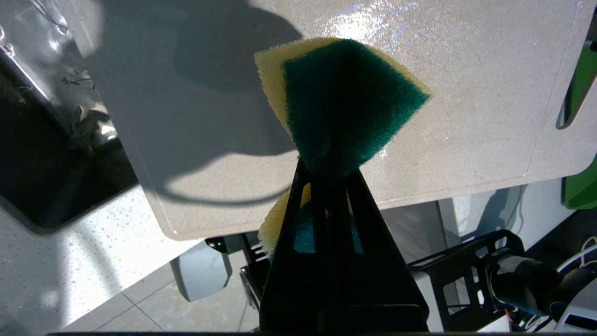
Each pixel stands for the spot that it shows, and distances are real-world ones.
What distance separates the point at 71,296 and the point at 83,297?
0.038 ft

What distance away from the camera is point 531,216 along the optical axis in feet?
2.184

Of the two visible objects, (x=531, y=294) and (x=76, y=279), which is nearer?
(x=76, y=279)

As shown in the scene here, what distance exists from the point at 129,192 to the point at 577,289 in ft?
2.012

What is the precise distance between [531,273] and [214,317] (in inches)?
48.54

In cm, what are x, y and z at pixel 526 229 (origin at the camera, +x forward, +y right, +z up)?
(67.2, 51.2, -13.1)

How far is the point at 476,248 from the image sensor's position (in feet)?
1.811

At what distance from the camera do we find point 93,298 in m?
0.338

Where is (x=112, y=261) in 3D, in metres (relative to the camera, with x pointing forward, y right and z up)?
(0.333, -0.208, -0.100)

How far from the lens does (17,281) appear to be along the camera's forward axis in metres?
0.305

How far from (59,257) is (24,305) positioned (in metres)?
0.063

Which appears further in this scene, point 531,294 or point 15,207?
point 531,294

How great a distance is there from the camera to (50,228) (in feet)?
0.993

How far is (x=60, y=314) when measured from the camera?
0.330 meters

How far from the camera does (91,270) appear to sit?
32.8cm

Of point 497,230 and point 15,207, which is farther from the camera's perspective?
point 497,230

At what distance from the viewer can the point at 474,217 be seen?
23.12 inches
